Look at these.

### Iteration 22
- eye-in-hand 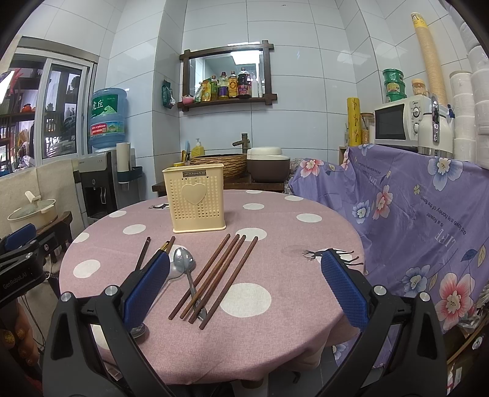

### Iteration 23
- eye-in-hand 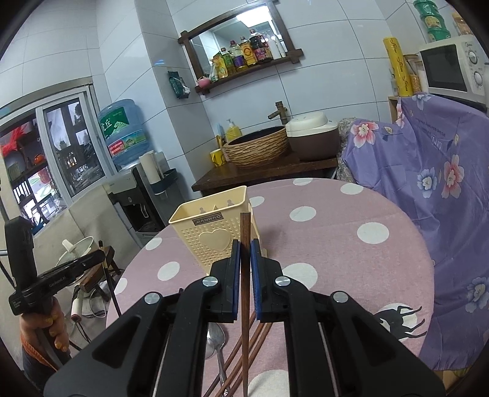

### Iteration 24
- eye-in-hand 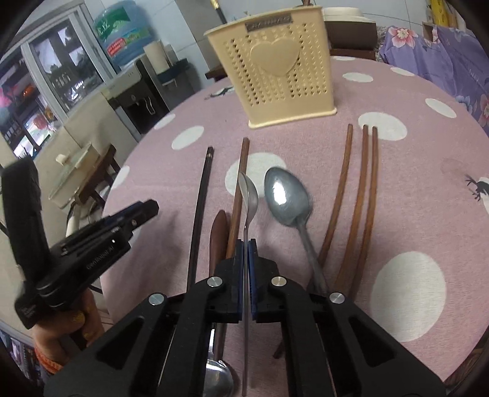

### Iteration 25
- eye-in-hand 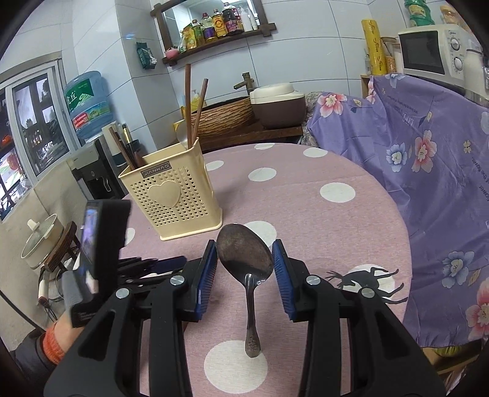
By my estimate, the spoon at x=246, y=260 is ten centimetres from the camera.
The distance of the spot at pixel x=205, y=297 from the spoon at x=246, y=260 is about four centimetres.
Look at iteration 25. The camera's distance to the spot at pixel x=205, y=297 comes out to eight centimetres.
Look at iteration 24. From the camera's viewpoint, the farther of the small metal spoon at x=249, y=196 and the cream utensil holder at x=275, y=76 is the cream utensil holder.
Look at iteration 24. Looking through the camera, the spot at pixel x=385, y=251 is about eleven centimetres away.
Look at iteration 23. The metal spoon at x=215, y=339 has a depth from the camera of twenty-two centimetres.
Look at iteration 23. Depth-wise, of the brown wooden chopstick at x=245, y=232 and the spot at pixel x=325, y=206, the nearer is the brown wooden chopstick at x=245, y=232.
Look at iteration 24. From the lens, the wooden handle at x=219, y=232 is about sixteen centimetres away.
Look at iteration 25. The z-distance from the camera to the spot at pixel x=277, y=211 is thirty-four centimetres.
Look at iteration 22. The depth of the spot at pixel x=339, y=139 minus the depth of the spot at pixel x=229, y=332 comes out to one hundred thirteen centimetres.
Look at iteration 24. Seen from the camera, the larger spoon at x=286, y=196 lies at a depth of fifteen centimetres.
